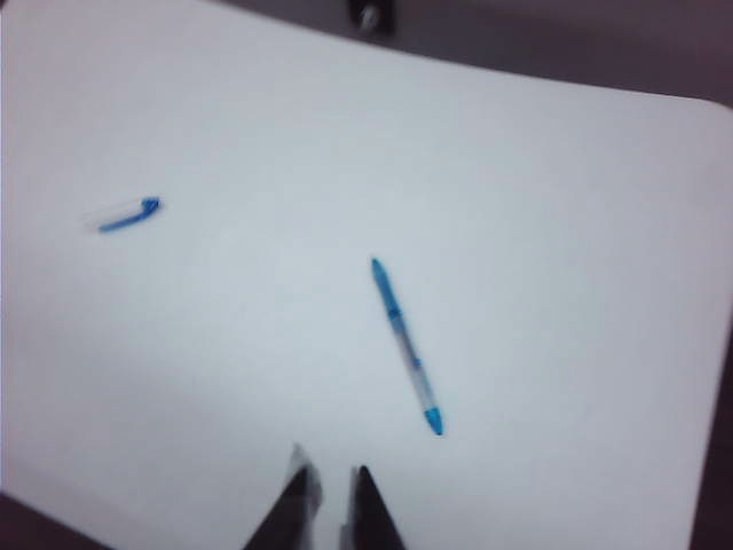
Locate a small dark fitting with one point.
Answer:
(369, 15)

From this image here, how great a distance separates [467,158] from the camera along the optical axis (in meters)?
0.420

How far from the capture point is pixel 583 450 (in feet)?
1.108

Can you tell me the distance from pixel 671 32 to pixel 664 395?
0.582 metres

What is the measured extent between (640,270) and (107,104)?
0.469 metres

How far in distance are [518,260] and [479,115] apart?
0.429 feet

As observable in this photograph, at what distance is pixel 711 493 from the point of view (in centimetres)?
32.9

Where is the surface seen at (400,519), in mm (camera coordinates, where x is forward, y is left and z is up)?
(333, -17, -157)

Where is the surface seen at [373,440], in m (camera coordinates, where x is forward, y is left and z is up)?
(0.352, -0.001, -0.113)

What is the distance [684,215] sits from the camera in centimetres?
38.7

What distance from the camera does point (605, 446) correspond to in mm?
338

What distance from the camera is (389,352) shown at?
372 mm

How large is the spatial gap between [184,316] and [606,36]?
701 mm

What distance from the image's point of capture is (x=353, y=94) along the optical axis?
0.452 m

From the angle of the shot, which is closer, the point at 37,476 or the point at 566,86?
the point at 37,476

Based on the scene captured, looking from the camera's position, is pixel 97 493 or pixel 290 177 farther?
pixel 290 177

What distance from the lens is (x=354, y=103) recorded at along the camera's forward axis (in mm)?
448

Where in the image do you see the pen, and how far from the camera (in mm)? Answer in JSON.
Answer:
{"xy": [404, 344], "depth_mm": 373}

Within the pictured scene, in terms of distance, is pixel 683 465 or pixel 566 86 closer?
pixel 683 465
